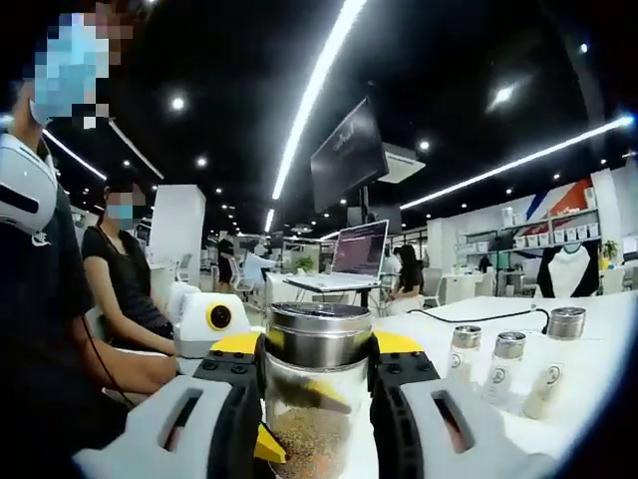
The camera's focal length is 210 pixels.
If you stretched a string from pixel (445,231) straight to the laptop at (349,259), how long would it be?
Options: 10.0 feet | 18.0 feet
Answer: 18.0 feet
The laptop at (349,259) — depth?
Options: 3.0 feet | 1.7 feet
Answer: 3.0 feet
How far is pixel (420,341) from me, looking through this camera?
Options: 1.3 feet | 0.7 feet | 2.5 feet | 0.4 feet
Answer: 1.3 feet
Guess how far pixel (290,120) is from the lens.
Options: 19.6 feet | 29.5 feet | 8.7 feet | 13.1 feet
Answer: 8.7 feet
What is the Euclidean distance between pixel (420,341) and the bottle at (317,389)?
Options: 1.5 feet | 1.0 feet | 2.2 feet | 0.7 feet
Answer: 1.5 feet
Range to pixel (445,231)?
Options: 52.5 feet | 9.6 feet | 29.8 feet | 16.9 feet
Answer: 16.9 feet
Need depth of pixel (386,72) from the camera.
Options: 3.1 feet | 5.6 feet | 17.7 feet | 10.0 feet
Answer: 5.6 feet
